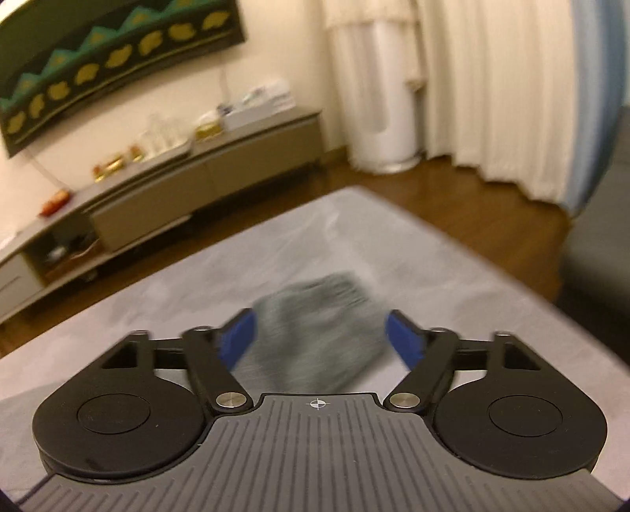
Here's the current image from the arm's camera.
point (479, 108) farther than the grey marble-look table seen at (453, 251) by: 864mm
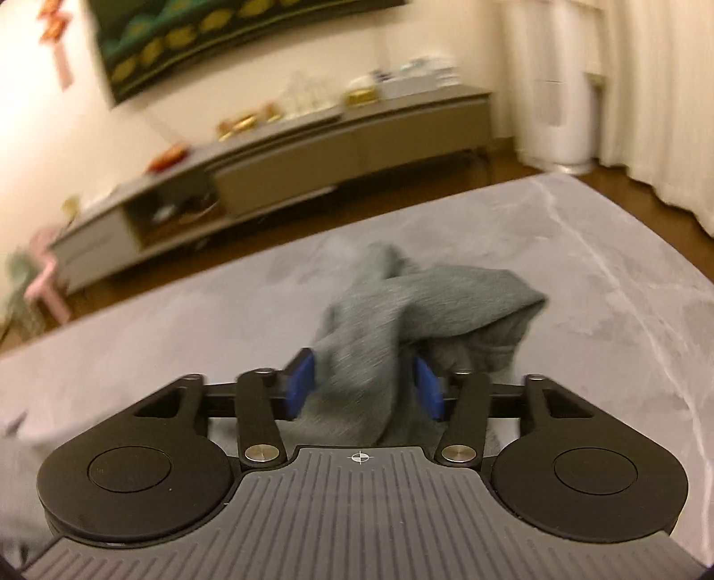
point (203, 195) farther than the white appliance seen at (558, 89) by: 402mm
